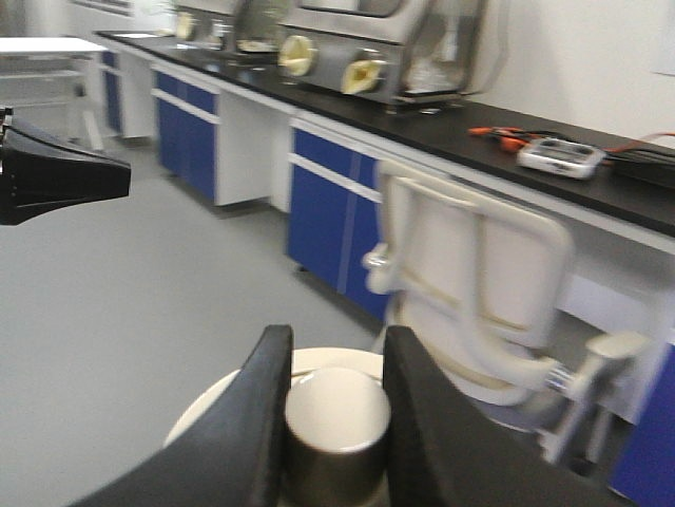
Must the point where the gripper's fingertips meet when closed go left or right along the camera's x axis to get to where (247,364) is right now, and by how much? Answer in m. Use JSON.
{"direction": "left", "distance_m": 0.018}

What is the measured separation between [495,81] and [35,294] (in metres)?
1.950

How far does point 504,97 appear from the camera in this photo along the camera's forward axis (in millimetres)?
2013

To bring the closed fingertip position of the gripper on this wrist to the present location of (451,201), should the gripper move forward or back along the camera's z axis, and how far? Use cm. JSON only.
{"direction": "forward", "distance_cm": 72.8}

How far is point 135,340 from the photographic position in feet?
5.864

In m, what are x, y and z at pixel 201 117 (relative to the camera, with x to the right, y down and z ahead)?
(-0.684, -0.606, 2.627)

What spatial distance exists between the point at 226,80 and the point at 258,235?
0.750m

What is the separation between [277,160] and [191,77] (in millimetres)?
591

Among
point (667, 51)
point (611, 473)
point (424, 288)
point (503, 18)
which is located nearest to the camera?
point (424, 288)

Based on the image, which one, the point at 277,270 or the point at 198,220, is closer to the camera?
the point at 277,270

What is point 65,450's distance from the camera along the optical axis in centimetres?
135.5

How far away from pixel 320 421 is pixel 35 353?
1.893m

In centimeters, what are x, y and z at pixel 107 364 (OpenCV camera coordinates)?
(-73.2, 40.3, 166.2)

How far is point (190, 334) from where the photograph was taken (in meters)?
1.838

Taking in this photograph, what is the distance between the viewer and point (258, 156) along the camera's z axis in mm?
2730

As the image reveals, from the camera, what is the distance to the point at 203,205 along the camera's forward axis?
114.63 inches

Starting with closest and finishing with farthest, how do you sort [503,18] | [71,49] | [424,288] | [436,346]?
1. [424,288]
2. [436,346]
3. [503,18]
4. [71,49]

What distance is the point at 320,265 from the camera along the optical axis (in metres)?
2.085

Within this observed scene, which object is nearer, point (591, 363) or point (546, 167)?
point (591, 363)

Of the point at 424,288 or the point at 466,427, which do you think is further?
the point at 424,288

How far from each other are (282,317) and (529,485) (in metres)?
1.941

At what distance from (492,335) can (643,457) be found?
2.074 ft

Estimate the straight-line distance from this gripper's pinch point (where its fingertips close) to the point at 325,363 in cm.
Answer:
2.0

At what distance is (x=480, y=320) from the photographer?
929 millimetres

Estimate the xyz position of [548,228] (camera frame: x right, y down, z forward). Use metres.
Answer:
(0.318, -0.014, 0.786)

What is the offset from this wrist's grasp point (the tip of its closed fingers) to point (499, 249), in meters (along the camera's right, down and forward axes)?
(0.269, -0.010, 0.748)

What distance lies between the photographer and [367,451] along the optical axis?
0.321ft
